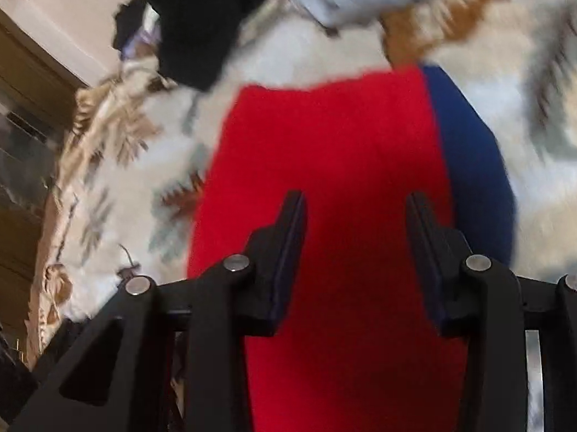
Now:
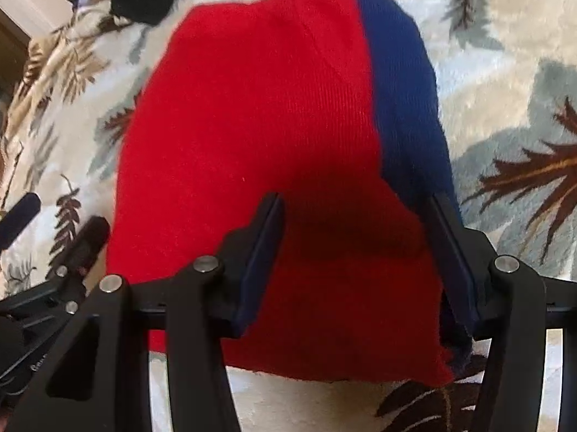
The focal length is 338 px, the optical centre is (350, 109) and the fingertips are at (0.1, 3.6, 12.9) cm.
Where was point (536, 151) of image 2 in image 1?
out of view
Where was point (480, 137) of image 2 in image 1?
[553, 268]
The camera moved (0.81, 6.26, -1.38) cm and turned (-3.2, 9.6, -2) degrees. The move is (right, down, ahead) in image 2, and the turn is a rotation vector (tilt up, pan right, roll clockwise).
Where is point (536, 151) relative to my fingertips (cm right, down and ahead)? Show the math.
Match in image 1: out of view, so can't triangulate
Depth ≈ 16.0 cm
Right of the camera ≈ 9.9 cm
Down from the camera ≈ 2.2 cm
From the fingertips = (right, down, depth) - fingertips = (9.9, 2.2, 16.0) - (0.1, 3.6, 12.9) = (9.8, -1.4, 3.1) cm
Would closing now pinch that exact spot? no
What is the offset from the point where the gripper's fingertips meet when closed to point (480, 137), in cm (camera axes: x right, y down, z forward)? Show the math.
Match in image 1: (553, 268)
Lens distortion: too large to triangulate
Depth ≈ 17.7 cm
Right of the camera ≈ 7.2 cm
Down from the camera ≈ 1.5 cm
From the fingertips = (right, down, depth) - fingertips = (7.2, 1.5, 17.7) - (0.1, 3.6, 12.9) = (7.1, -2.1, 4.8) cm
Would closing now pinch that exact spot? no
